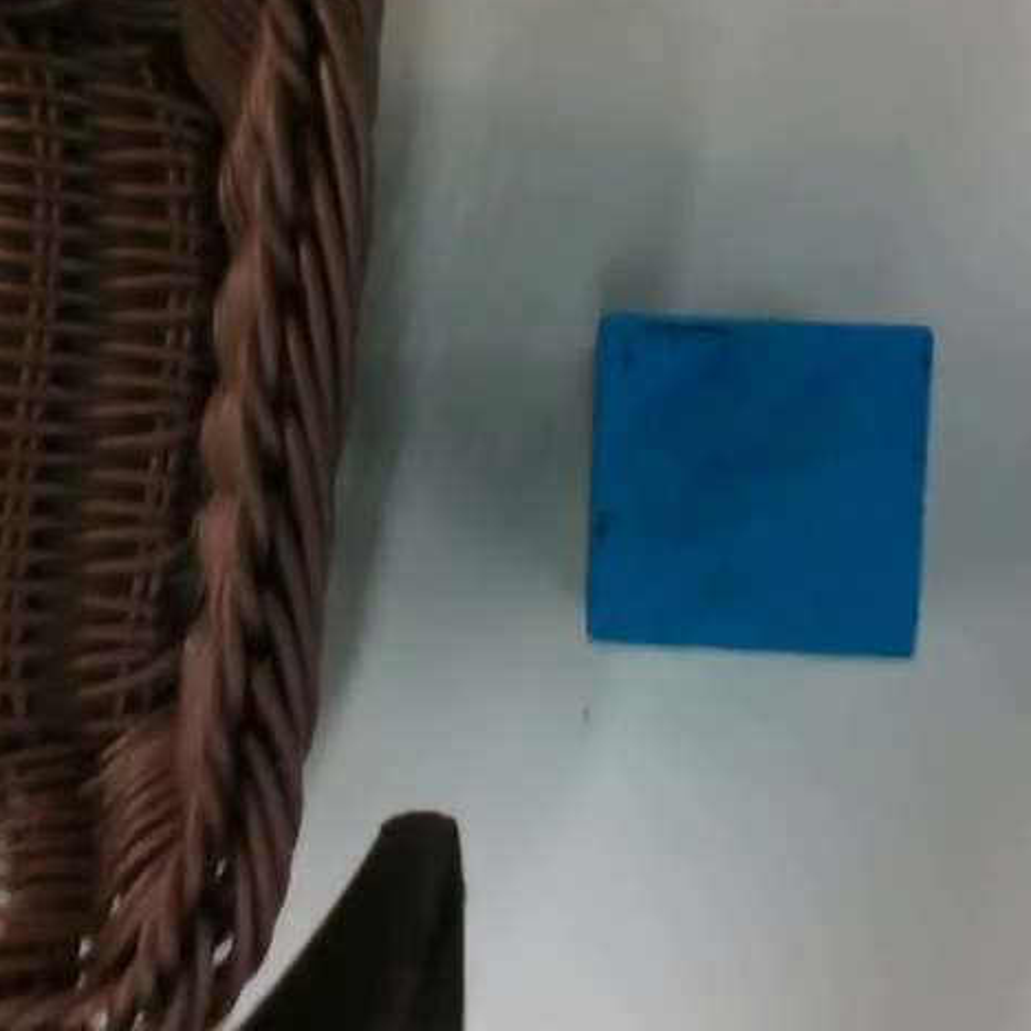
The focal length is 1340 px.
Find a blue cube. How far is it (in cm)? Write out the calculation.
Pixel: (758, 470)
Edge pixels: (594, 478), (924, 493)
Size in the image = √((924 − 594)² + (493 − 478)²) = 330 px
Physical size ≈ 4.9 cm
Depth = focal length × physical size / size in the image = 1340 × 4.9 / 330 = 19.9 cm
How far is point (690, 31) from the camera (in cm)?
24.7
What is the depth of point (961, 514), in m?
0.247
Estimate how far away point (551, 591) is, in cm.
25.0
